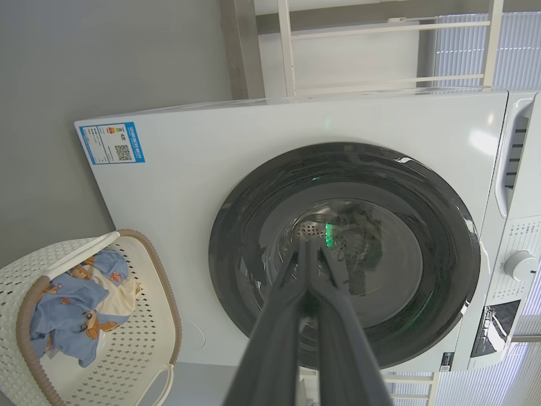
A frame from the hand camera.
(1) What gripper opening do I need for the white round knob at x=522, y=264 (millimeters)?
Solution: Around 48 mm.
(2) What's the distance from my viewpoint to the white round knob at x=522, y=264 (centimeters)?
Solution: Around 45.8 cm.
